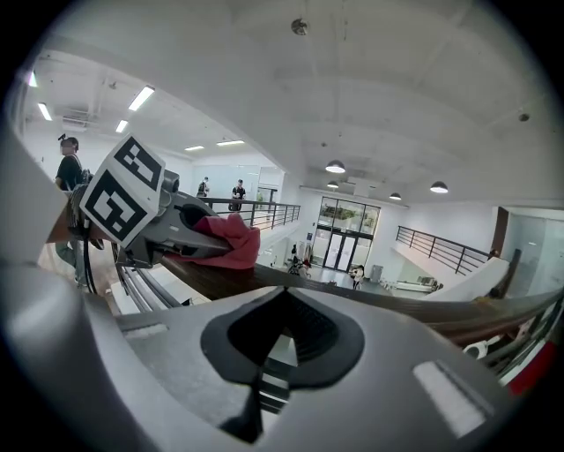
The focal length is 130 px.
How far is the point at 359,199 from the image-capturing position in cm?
700.8

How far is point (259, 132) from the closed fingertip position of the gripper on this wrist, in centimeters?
279.2

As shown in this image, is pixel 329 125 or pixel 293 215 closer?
pixel 329 125

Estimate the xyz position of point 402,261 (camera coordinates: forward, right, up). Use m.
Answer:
(6.272, 6.878, -2.375)

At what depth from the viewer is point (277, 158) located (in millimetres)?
3232

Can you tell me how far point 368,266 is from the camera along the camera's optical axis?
22.878 feet

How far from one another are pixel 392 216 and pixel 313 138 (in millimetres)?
6089

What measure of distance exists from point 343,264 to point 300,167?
20.201 feet

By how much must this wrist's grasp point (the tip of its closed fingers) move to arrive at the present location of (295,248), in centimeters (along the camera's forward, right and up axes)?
(777.4, 56.6, -155.0)

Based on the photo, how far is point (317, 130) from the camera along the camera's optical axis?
3681 millimetres

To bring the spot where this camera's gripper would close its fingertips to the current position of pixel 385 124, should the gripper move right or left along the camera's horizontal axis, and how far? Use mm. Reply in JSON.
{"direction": "right", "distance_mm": 2573}

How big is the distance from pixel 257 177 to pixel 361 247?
6.901 metres

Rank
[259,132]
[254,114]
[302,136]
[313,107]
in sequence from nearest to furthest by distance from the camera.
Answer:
1. [254,114]
2. [259,132]
3. [313,107]
4. [302,136]

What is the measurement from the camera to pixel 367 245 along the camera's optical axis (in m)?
7.177

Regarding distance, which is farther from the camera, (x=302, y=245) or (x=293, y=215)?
(x=302, y=245)

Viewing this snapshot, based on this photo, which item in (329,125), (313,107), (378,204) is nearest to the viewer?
(313,107)

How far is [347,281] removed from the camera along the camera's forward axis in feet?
21.865

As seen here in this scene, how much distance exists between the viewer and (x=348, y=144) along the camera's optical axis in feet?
13.041

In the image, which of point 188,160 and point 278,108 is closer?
point 278,108

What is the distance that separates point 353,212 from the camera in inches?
283.87

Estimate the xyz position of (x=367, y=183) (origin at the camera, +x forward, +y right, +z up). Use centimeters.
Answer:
(507.2, 343.7, 164.4)

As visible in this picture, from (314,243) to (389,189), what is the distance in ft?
16.733

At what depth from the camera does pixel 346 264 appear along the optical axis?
7.601 meters

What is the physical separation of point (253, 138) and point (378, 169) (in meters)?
5.495

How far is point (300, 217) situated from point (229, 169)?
4.595 metres

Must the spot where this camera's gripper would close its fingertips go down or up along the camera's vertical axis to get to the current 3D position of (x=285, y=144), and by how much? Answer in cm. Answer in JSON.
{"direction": "up", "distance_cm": 226.2}

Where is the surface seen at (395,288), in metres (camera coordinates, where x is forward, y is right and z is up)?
(6.046, 6.373, -3.894)
